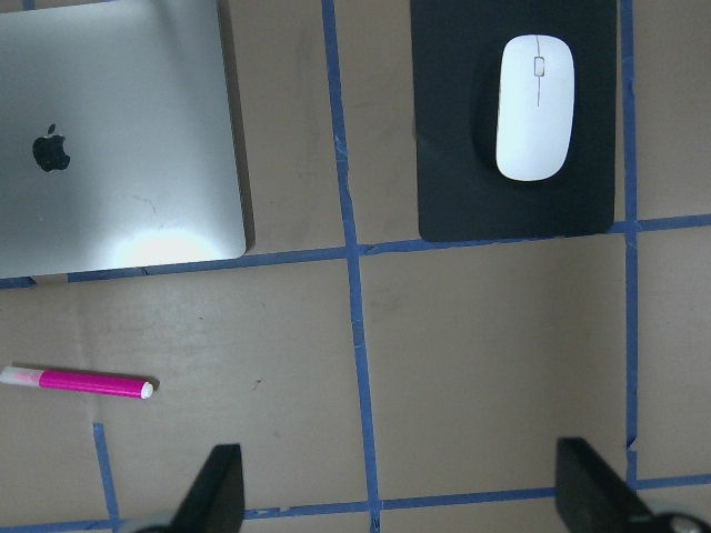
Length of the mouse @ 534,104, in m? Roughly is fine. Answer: approximately 0.11 m
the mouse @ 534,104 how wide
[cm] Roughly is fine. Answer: approximately 6 cm
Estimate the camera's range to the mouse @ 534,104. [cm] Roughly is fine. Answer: approximately 40 cm
